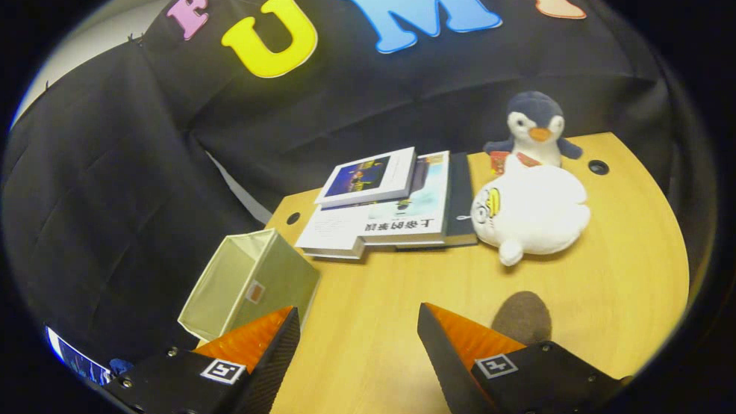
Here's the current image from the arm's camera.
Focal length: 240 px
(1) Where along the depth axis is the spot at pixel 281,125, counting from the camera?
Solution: approximately 78.9 cm
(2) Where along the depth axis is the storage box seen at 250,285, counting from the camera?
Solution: approximately 35.3 cm
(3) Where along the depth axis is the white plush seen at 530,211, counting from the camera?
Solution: approximately 28.7 cm
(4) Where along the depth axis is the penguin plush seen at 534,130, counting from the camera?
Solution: approximately 29.9 cm
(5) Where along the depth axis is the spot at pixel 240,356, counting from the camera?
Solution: approximately 7.7 cm
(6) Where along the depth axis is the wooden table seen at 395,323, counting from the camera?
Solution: approximately 36.4 cm
